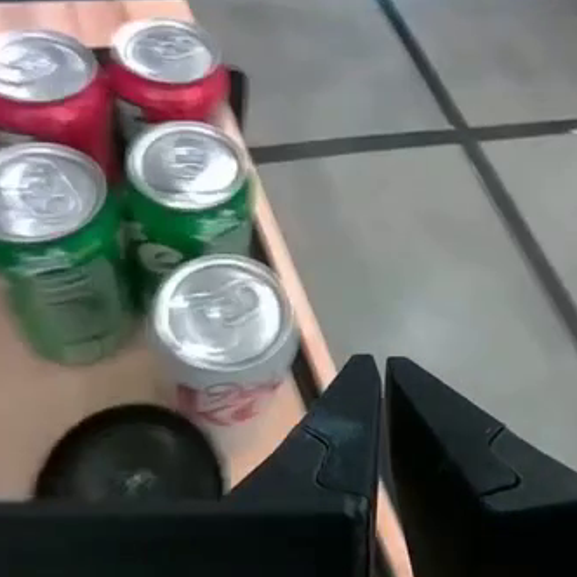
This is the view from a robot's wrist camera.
**Cropping away the half of the image with the silver-topped can @ 39,207, which half would be kept, right or left?
(A) left
(B) right**
B

**Putting the silver-topped can @ 39,207 and the silver can @ 225,338 in a lunchbox without changing their sideways order in the image, on which side does the silver-topped can @ 39,207 end up: left or right?
(A) left
(B) right**
A

